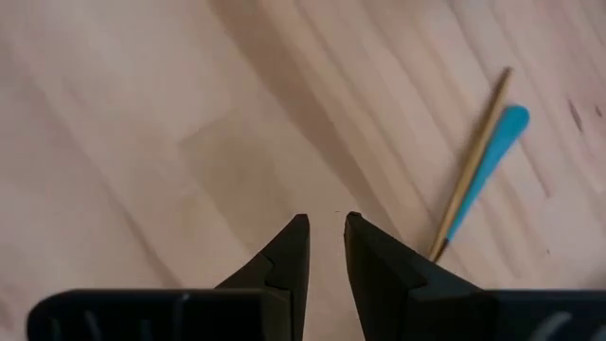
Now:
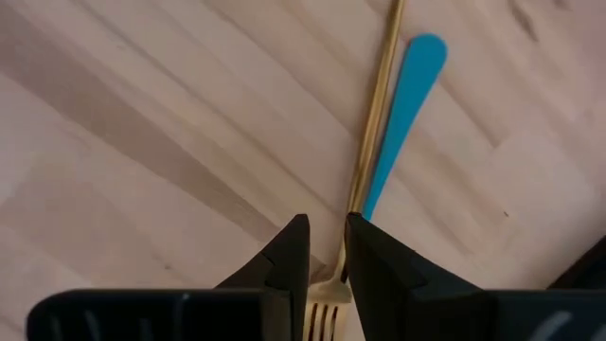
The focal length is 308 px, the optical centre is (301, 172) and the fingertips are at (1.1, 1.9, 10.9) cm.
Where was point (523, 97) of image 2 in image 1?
[570, 167]
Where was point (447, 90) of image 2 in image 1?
[523, 148]
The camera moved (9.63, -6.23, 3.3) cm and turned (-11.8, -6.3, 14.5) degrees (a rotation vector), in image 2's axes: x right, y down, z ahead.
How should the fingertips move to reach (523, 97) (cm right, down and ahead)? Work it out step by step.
In image 1: (570, 167)
Lens distortion: small
Corrected for the turn = (570, 167) rotated by (11.8, 6.3, -14.5) degrees = (632, 14)
Parallax in x = 632 - 523 = 109 px
Pixels from centre = 632 - 301 = 331 px
Depth = (focal length · move right - pixels from centre · move ahead) / parallax = (308 · 9.63 - 331 · 3.3) / 109 = (2966.04 - 1092.3) / 109 = 1873.74 / 109 = 17.2 cm
Right of the camera ≈ 12.5 cm
Down from the camera ≈ -4.3 cm
Offset = (right, down, depth) - fingertips = (12.5, -4.3, 17.2) - (1.1, 1.9, 10.9) = (11.4, -6.2, 6.3) cm
Is that point where the fingertips would close? no
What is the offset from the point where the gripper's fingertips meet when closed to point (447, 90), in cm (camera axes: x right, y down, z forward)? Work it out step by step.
In image 1: (523, 148)
Lens distortion: small
Corrected for the turn = (523, 148) rotated by (11.8, 6.3, -14.5) degrees = (571, 8)
Parallax in x = 571 - 447 = 124 px
Pixels from centre = 571 - 301 = 270 px
Depth = (focal length · move right - pixels from centre · move ahead) / parallax = (308 · 9.63 - 270 · 3.3) / 124 = (2966.04 - 891) / 124 = 2075.04 / 124 = 16.7 cm
Right of the camera = (x - centre x) · depth / focal length = (447 - 301) · 16.7 / 308 = 7.9 cm
Down from the camera = (y - centre y) · depth / focal length = (90 - 172) · 16.7 / 308 = -4.4 cm
Offset = (right, down, depth) - fingertips = (7.9, -4.4, 16.7) - (1.1, 1.9, 10.9) = (6.8, -6.3, 5.8) cm
Is that point where the fingertips would close? no
